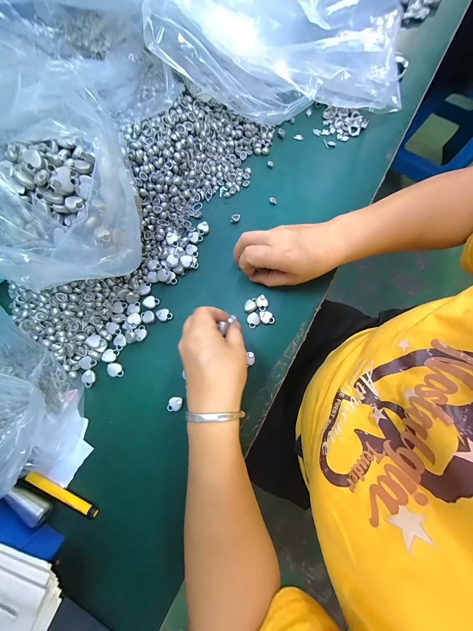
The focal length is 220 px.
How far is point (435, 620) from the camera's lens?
106 millimetres

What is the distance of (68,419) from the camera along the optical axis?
268 millimetres

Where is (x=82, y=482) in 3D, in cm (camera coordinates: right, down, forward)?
(-17.5, 19.0, 25.5)

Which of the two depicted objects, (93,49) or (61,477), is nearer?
(61,477)

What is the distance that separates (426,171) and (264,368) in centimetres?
116.8

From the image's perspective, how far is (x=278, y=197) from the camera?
1.066 feet

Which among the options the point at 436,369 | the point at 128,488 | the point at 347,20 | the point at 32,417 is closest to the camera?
the point at 436,369

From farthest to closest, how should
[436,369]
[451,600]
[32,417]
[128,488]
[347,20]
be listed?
1. [347,20]
2. [128,488]
3. [32,417]
4. [436,369]
5. [451,600]

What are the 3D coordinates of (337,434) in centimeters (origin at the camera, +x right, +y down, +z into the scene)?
(9.5, 11.1, 20.9)

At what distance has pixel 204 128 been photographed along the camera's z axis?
0.318 meters

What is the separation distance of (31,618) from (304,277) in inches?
14.08

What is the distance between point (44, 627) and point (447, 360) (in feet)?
1.188

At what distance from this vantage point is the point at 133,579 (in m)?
0.239

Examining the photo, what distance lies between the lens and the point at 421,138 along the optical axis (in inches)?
41.20

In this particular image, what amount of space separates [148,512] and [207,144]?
0.474 meters

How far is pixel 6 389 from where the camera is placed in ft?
0.771

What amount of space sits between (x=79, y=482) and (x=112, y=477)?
3.7 cm

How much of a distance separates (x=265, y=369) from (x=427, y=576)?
0.616ft

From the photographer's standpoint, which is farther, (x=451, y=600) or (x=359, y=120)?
(x=359, y=120)

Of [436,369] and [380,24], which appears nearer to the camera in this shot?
[436,369]

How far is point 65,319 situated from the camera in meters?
0.281

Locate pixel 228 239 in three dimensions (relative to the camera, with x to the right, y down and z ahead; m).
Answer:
(-0.011, -0.107, 0.317)

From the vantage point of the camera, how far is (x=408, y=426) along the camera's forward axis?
174mm
